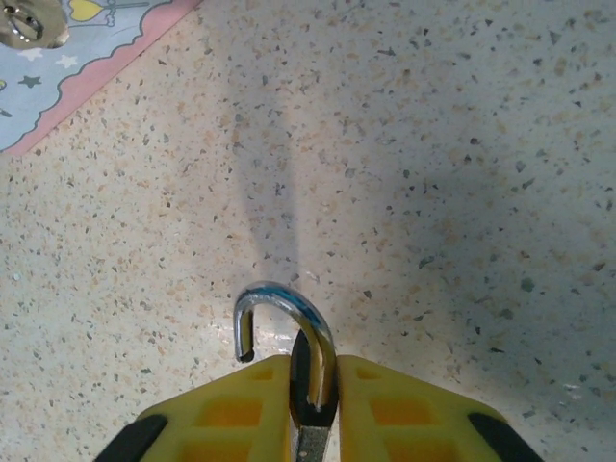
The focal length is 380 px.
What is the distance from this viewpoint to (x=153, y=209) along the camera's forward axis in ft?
0.494

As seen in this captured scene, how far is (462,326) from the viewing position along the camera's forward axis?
0.114 meters

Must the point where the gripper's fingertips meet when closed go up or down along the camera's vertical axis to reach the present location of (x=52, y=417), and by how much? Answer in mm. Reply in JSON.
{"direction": "down", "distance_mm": 54}

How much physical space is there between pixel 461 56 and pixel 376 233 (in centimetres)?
5.7

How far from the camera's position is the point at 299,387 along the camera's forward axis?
0.274ft

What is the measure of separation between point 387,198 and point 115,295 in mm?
122

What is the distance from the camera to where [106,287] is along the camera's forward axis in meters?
0.163

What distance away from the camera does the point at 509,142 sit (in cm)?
10.6

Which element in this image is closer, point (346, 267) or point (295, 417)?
point (295, 417)

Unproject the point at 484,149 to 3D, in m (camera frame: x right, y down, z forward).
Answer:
(0.051, -0.025, 0.108)

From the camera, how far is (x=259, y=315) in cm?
13.8

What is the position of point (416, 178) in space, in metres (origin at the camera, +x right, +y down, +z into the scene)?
(0.033, -0.017, 0.115)

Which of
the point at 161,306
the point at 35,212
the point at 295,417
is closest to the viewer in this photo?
the point at 295,417

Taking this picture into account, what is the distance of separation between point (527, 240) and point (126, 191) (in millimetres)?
147

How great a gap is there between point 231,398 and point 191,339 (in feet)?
0.276

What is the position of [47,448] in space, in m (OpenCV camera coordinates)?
(-0.129, 0.105, 0.184)

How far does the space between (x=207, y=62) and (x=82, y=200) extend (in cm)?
8.3

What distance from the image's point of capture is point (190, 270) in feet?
0.482

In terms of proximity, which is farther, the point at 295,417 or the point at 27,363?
the point at 27,363

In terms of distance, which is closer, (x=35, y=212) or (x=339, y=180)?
(x=339, y=180)

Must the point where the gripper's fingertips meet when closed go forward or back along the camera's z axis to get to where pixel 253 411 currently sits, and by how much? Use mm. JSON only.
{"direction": "back", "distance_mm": 21}

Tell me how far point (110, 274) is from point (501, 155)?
15.6 centimetres

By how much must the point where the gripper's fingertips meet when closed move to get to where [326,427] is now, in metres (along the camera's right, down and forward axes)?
(0.002, 0.008, -0.011)

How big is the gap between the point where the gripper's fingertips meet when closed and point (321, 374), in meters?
0.012

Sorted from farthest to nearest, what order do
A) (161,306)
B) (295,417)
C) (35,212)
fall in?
(35,212), (161,306), (295,417)

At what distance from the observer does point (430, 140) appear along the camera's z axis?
11.3 centimetres

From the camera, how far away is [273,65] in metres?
0.128
